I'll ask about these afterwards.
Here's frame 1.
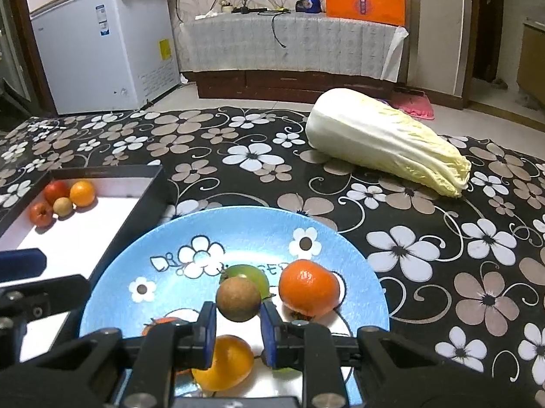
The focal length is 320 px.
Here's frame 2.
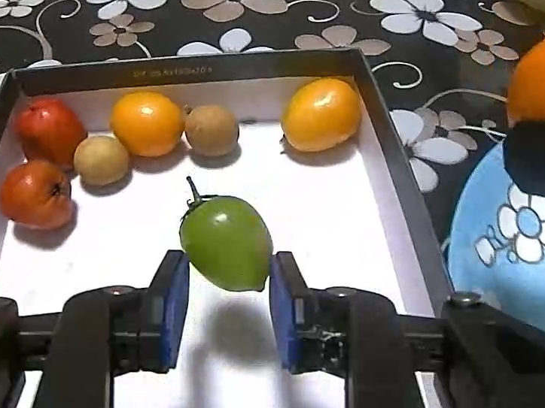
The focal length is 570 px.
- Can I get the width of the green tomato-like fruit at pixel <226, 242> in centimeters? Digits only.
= 2.7
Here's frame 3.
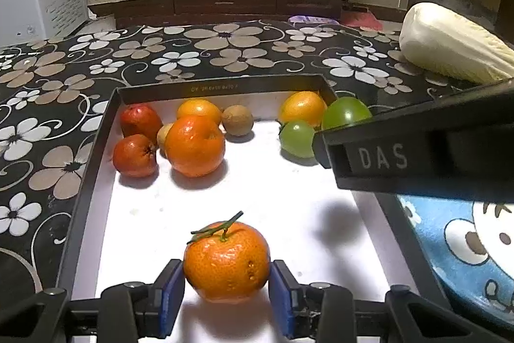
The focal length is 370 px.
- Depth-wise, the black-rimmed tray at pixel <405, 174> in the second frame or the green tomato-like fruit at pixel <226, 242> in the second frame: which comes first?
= green tomato-like fruit
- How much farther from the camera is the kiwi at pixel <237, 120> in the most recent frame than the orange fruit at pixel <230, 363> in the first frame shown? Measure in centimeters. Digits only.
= 10.5
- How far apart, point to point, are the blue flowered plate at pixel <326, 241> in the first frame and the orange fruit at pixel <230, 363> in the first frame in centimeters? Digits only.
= 12.1
